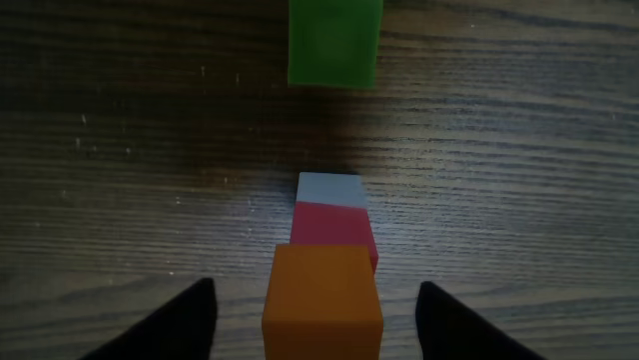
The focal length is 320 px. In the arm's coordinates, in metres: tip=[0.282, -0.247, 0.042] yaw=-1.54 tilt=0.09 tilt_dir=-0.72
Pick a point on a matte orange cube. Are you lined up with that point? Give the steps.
Matte orange cube: at (322, 321)
Going straight down, the gripper lands at: (313, 213)
Offset right in the picture ≈ 0.002 m
Offset up in the picture ≈ 0.016 m (as if seen from straight overhead; perspective puts the point's pixel below the landing spot)
Picture right, in the arm's axes = (cos(yaw), sin(yaw)) = (cos(-1.54), sin(-1.54)) = (0.031, -1.000)
Picture up, in the arm's axes = (-sin(yaw), cos(yaw)) = (1.000, 0.031)
Move = offset right × picture right + offset up × picture up = 0.002 × (0.031, -1.000) + 0.016 × (1.000, 0.031) = (0.016, -0.002) m
Target = tip + move = (0.282, -0.247) + (0.016, -0.002) = (0.298, -0.249) m
Length of the move = √(0.016² + (-0.002)²) = 0.016 m
Lined up (within 0.02 m)? 0.016 < 0.02, so yes
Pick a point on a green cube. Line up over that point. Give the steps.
Green cube: at (333, 30)
Going straight down, the gripper lands at: (313, 213)
Offset right in the picture ≈ 0.007 m
Offset up in the picture ≈ 0.074 m
Picture right, in the arm's axes = (cos(yaw), sin(yaw)) = (cos(-1.54), sin(-1.54)) = (0.031, -1.000)
Picture up, in the arm's axes = (-sin(yaw), cos(yaw)) = (1.000, 0.031)
Move = offset right × picture right + offset up × picture up = 0.007 × (0.031, -1.000) + 0.074 × (1.000, 0.031) = (0.074, -0.005) m
Target = tip + move = (0.282, -0.247) + (0.074, -0.005) = (0.356, -0.252) m
Length of the move = √(0.074² + (-0.005)²) = 0.074 m
Lined up to begin with (within 0.02 m)? 0.074 ≥ 0.02, so no
